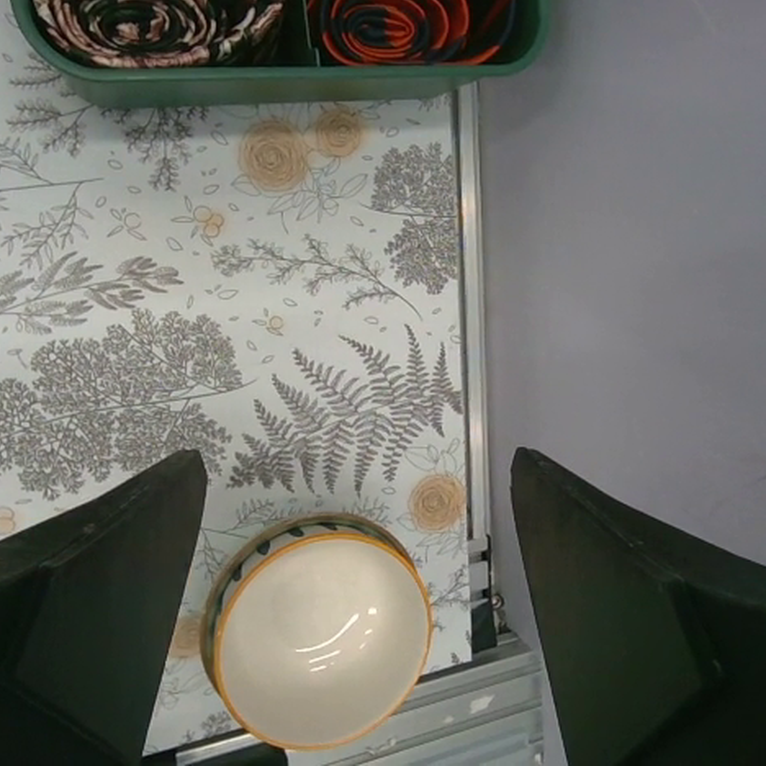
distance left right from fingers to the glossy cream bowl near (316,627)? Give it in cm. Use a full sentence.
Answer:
Measured left/right from the fingertips, the glossy cream bowl near (316,627) sits 2.4 cm to the left.
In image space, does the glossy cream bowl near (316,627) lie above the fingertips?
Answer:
No.
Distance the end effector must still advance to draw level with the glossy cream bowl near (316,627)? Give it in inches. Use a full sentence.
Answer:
Along the gripper's pointing direction, the glossy cream bowl near (316,627) lies ahead of the fingertips by 1.7 in.
